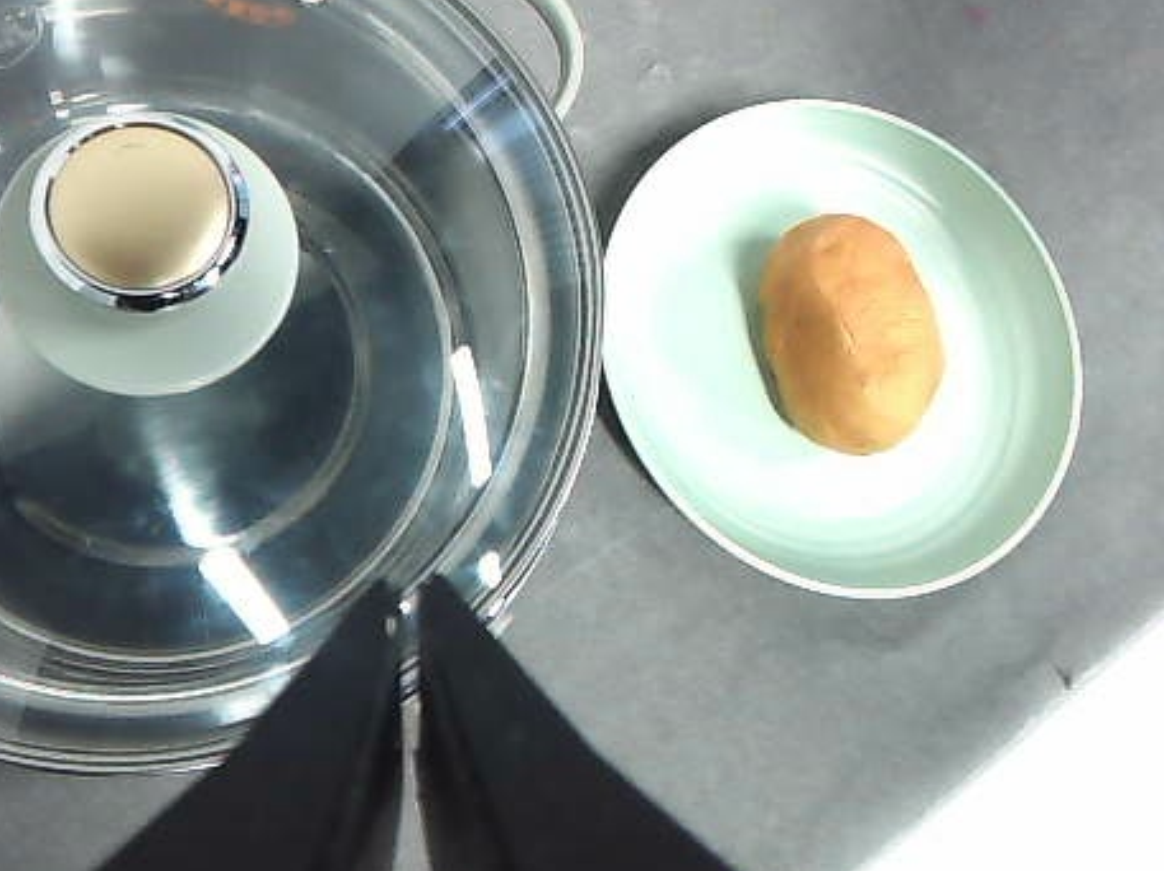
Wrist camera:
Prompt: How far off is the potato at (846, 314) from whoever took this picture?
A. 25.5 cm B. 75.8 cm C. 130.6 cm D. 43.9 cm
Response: D

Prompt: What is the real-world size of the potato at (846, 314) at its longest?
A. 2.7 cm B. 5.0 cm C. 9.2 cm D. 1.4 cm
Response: C

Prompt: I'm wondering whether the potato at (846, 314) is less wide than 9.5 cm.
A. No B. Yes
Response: B

